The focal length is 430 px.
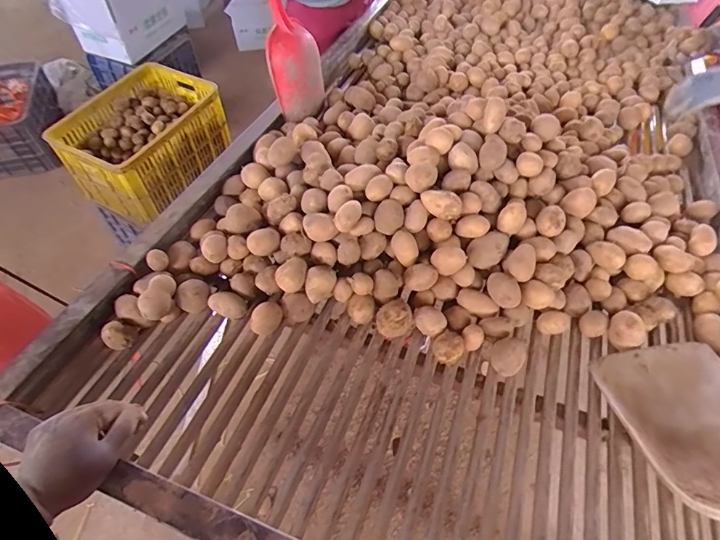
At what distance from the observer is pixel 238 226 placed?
73.8 cm

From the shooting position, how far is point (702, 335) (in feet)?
2.267

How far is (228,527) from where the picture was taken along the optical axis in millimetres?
463

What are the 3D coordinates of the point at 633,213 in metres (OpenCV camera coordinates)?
(0.514, -0.106, 0.804)

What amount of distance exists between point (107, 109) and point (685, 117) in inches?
68.11

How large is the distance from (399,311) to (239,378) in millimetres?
264

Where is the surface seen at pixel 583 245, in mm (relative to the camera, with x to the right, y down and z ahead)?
(402, -44, 771)

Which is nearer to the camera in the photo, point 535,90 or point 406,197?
point 406,197

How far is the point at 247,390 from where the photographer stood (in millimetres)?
634

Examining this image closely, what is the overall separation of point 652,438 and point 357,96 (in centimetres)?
89.4

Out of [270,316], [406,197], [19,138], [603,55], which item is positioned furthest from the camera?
[19,138]

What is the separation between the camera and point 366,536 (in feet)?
1.697

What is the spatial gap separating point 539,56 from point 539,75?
100 millimetres

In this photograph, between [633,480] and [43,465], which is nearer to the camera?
[43,465]

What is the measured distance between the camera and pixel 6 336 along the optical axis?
113.4 centimetres

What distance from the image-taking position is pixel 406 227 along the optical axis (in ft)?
2.387

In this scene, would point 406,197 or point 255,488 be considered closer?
point 255,488

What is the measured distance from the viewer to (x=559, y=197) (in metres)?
0.810

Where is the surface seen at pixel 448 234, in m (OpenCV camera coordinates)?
(0.150, -0.061, 0.726)

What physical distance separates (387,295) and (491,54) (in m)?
0.915

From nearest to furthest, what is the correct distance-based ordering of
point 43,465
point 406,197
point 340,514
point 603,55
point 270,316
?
point 43,465
point 340,514
point 270,316
point 406,197
point 603,55

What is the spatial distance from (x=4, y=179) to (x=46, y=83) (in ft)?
1.710

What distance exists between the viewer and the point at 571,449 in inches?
23.65
